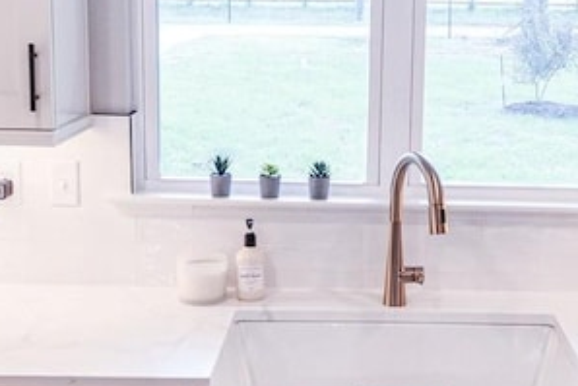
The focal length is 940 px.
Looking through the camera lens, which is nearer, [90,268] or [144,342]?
[144,342]

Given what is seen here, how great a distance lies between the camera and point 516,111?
8.25 feet

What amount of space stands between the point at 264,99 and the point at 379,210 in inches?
17.2

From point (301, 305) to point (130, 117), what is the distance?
0.67m

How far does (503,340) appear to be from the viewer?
2.35 meters

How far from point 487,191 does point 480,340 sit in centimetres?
43

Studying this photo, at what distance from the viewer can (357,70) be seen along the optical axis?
2.54 meters

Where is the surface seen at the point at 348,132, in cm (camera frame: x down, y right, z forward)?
(-17, 16, 257)

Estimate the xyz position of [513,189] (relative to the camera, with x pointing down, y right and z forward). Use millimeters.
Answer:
(-10, 619, 2539)

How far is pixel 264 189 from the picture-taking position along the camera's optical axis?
2.52m

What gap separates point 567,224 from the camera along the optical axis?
2.46m

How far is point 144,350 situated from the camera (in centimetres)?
214

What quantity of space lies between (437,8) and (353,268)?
0.74m

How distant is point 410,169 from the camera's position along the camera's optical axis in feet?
8.35

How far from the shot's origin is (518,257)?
8.17ft

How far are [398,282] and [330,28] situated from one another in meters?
0.71

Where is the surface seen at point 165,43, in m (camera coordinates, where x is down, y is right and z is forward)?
(-0.40, -0.33, 2.57)

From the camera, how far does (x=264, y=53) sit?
2.55 meters

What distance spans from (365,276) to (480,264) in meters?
0.31
